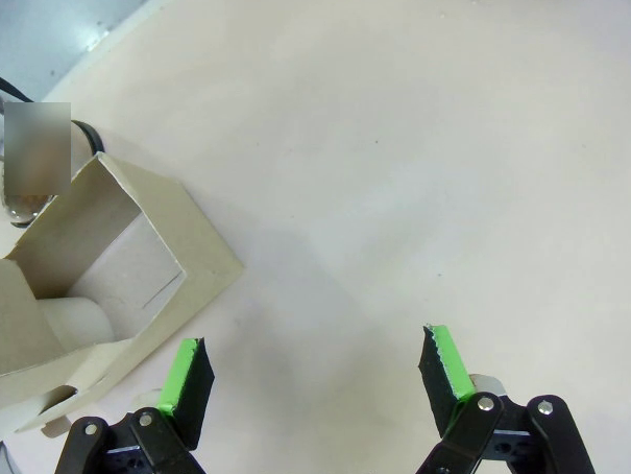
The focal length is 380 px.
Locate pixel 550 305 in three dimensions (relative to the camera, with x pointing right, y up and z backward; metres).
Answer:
(0.160, -0.046, -0.221)

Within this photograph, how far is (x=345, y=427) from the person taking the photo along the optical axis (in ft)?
0.757

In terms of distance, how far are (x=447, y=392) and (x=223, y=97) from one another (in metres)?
0.243

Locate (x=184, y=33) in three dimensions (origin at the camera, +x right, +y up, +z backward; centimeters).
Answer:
(-10.9, 17.0, -27.2)

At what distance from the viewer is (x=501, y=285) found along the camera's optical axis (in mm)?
227

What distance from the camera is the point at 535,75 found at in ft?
0.769

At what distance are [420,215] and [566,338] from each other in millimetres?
138

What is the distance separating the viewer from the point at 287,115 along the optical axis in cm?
25.4

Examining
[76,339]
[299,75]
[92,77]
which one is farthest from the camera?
[92,77]

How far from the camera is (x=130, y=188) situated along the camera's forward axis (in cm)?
16.9

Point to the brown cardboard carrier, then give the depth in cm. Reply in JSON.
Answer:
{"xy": [112, 282], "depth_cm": 26.0}

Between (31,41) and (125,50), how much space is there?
1987 mm

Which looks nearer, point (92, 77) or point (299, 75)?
point (299, 75)

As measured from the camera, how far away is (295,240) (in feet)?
0.807

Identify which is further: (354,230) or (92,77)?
(92,77)

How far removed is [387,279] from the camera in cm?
23.7

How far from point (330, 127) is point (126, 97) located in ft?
0.569

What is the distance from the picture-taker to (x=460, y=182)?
0.774 feet
